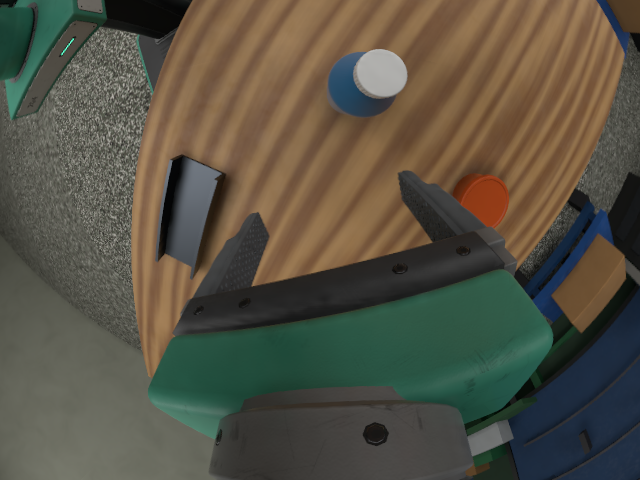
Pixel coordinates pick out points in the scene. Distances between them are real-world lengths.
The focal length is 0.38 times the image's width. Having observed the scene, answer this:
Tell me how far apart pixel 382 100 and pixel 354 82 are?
0.036 meters

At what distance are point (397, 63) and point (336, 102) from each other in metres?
0.078

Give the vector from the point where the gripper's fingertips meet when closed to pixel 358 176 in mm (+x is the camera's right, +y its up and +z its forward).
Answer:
(51, 71, 178)

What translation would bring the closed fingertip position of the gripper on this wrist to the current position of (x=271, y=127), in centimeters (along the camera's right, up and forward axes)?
(-7.9, 13.9, 14.1)

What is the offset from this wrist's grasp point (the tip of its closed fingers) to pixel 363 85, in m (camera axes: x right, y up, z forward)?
(0.016, 0.059, -0.070)

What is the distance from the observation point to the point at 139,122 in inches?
40.37

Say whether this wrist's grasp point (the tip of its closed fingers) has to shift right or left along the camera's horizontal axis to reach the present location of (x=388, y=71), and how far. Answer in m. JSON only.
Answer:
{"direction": "right", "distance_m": 0.030}

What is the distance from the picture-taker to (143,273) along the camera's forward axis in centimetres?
48.1

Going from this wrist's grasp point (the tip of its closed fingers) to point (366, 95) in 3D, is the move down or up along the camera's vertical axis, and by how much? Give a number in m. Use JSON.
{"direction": "up", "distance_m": 0.064}

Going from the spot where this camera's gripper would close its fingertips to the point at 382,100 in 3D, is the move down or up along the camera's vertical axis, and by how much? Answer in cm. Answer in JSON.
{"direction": "up", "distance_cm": 7.6}

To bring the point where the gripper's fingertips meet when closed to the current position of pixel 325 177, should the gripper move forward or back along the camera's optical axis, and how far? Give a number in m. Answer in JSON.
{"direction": "forward", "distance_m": 0.181}

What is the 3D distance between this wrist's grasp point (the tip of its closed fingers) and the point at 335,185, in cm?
19.7

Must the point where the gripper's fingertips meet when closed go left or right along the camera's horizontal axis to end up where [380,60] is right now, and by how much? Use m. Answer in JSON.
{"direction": "right", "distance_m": 0.026}

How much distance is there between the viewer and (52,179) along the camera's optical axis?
1.145m

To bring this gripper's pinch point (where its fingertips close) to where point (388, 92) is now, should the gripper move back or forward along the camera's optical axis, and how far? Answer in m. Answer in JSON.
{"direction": "back", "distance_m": 0.068}

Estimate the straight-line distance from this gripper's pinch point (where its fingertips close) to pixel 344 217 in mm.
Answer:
218

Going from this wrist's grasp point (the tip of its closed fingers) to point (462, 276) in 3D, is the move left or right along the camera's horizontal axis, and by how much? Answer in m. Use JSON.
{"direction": "right", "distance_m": 0.030}

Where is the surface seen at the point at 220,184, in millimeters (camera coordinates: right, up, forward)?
(-158, 88, 355)

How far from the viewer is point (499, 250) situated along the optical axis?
0.236 ft
